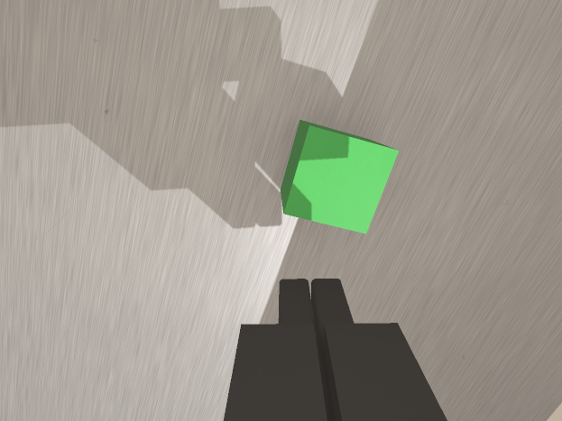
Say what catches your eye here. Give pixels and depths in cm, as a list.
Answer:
- cube (335, 177): 11.0 cm

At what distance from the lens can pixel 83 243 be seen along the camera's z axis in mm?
150

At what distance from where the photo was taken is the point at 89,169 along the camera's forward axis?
0.138 metres

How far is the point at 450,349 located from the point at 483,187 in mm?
99

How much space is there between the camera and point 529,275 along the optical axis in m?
0.167

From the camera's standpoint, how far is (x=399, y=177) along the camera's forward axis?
145 millimetres

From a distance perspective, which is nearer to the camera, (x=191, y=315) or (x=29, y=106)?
(x=29, y=106)

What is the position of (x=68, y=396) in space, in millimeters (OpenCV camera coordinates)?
(-127, 111, 183)

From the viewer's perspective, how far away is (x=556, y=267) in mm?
166

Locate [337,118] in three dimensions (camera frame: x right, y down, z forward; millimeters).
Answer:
(25, -40, 135)

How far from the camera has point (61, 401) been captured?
18.4 centimetres

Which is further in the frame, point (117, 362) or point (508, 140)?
point (117, 362)

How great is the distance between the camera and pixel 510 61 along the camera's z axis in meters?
0.130

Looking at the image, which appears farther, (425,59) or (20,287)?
(20,287)

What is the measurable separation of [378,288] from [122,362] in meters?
0.151

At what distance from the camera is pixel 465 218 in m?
0.154

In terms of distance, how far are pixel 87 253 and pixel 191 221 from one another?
0.182 feet

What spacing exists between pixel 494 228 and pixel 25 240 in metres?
0.232
